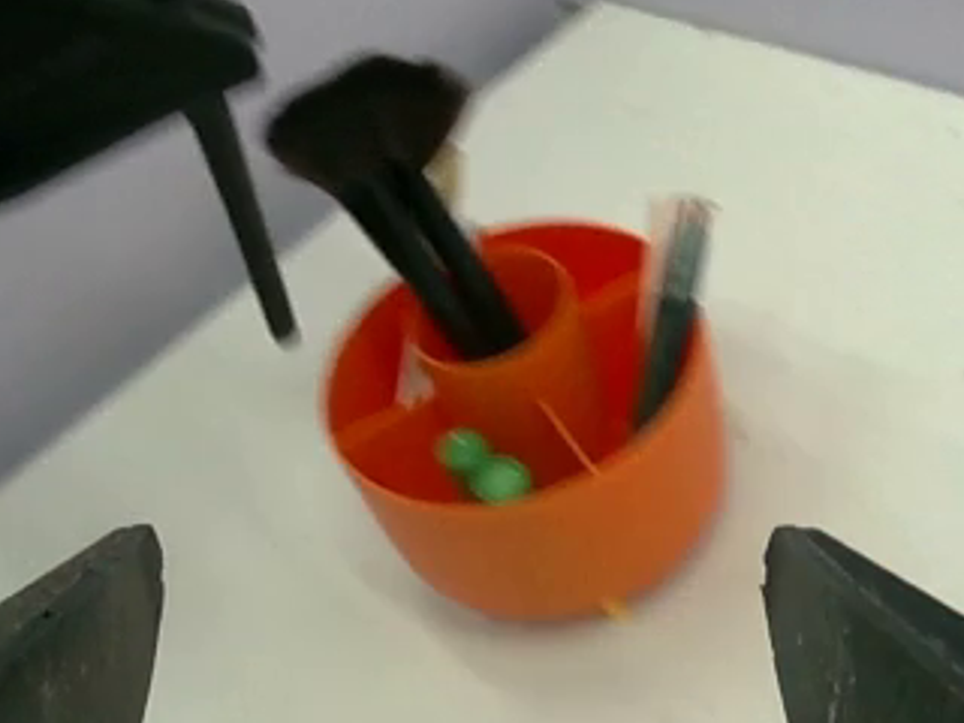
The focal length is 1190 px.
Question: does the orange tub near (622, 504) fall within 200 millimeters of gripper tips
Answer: No.

